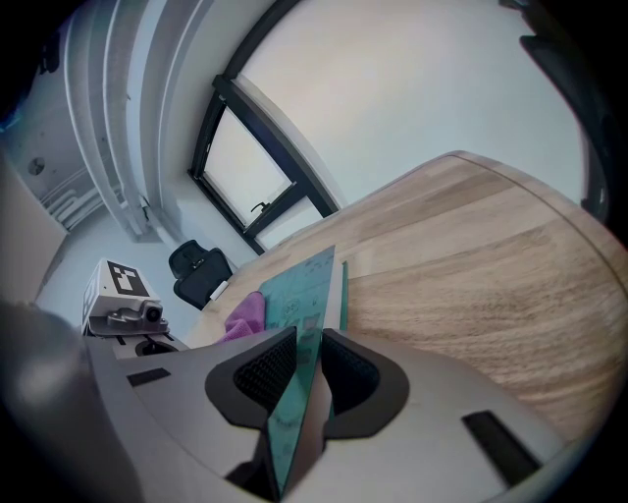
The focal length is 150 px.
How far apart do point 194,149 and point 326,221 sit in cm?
136.4

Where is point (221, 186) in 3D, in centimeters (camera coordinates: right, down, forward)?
(-80.3, -57.6, 111.5)

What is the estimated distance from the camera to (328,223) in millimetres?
439

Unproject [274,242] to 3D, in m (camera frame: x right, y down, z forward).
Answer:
(-0.351, -0.089, 1.305)

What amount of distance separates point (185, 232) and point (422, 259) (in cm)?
192.5

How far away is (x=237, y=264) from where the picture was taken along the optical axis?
3.997 ft

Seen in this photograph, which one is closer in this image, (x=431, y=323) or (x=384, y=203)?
(x=431, y=323)

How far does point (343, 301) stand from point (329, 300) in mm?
30

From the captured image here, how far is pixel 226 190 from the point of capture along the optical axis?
1124mm

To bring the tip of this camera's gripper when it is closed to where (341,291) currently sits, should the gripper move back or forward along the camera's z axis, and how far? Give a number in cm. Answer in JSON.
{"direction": "forward", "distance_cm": 5.6}

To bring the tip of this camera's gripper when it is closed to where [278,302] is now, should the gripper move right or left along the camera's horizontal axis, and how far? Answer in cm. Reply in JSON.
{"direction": "left", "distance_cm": 3.4}

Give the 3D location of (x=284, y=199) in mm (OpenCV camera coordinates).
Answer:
(-197, -351, 958)

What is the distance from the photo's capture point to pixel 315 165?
2.556 feet

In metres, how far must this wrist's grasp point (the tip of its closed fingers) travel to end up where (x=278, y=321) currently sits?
0.048

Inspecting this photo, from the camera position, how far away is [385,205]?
0.919ft

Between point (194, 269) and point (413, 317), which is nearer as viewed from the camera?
point (413, 317)

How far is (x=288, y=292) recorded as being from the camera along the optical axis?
0.166 metres

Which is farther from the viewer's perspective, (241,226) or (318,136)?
(241,226)

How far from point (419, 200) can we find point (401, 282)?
0.166 metres

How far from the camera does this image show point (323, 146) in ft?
2.280

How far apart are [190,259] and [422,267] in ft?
4.043

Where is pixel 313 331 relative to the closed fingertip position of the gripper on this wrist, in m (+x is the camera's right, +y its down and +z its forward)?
(0.007, 0.012, 0.007)

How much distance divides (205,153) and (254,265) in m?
1.053

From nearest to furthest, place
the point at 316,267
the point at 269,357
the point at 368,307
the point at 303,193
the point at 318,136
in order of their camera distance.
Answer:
the point at 269,357 → the point at 368,307 → the point at 316,267 → the point at 318,136 → the point at 303,193

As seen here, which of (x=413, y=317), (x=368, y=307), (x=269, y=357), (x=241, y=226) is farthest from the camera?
(x=241, y=226)

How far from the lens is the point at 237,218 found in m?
1.273

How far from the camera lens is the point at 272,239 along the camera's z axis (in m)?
1.293
